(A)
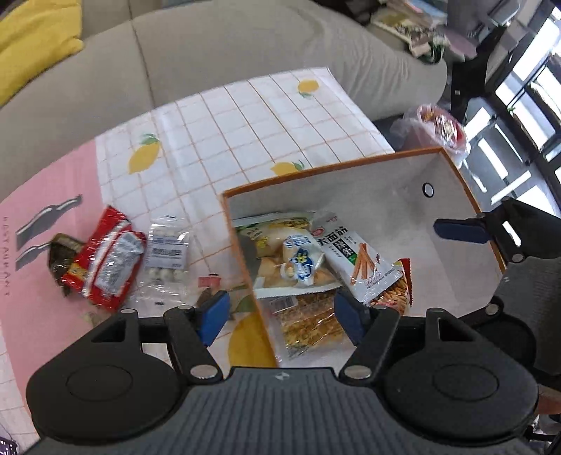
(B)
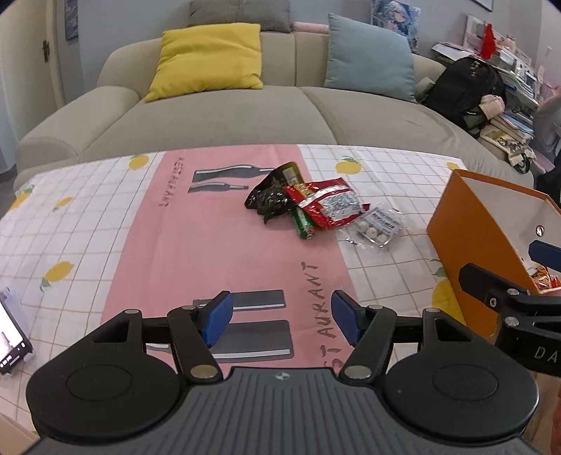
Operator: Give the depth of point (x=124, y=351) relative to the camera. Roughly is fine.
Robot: 61 mm
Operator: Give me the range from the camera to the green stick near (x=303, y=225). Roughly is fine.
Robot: 339 mm
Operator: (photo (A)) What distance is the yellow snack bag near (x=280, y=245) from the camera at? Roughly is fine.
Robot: 273 mm
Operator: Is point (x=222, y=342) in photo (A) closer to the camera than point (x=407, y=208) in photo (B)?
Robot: yes
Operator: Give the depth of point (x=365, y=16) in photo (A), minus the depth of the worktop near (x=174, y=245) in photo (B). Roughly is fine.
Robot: 327 mm
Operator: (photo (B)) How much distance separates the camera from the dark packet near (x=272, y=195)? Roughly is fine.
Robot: 361 mm
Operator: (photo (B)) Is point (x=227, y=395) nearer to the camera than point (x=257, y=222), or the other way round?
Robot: point (x=227, y=395)
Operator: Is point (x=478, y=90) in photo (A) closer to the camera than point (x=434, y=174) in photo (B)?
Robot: no
